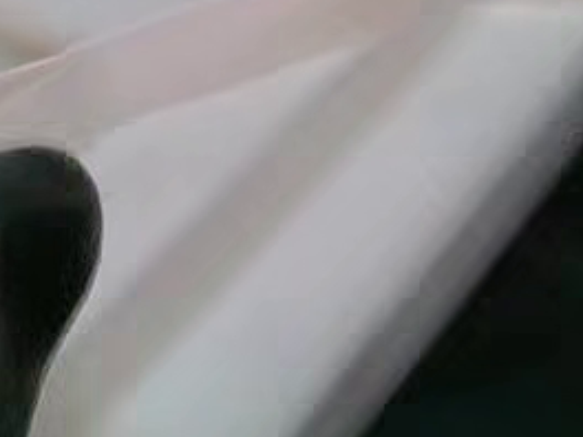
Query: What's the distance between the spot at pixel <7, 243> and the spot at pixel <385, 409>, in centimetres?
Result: 14.7cm
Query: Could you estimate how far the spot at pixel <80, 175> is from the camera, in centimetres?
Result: 9.7cm
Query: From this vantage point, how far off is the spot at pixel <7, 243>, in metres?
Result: 0.078m
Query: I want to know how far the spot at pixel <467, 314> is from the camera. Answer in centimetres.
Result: 22.0cm
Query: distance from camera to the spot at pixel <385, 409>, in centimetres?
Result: 21.2cm
